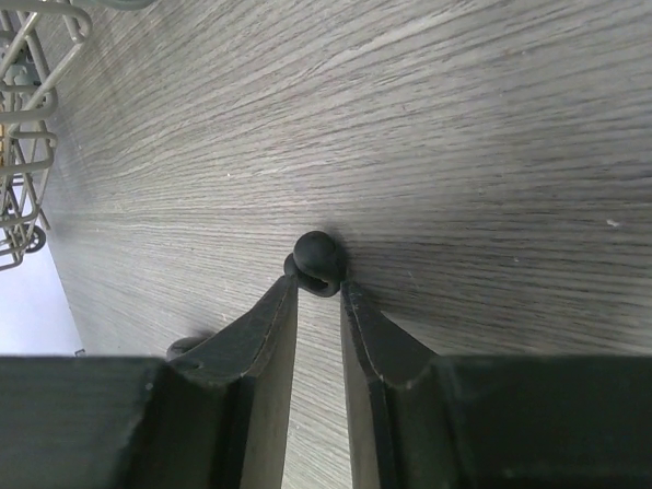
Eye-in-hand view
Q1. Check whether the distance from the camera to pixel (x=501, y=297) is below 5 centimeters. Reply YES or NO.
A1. NO

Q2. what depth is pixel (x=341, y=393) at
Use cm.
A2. 17 centimeters

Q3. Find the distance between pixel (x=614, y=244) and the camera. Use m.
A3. 0.09 meters

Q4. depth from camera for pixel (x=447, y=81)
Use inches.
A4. 4 inches

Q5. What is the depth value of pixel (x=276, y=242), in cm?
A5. 18 centimeters

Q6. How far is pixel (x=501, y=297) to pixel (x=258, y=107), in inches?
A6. 4 inches

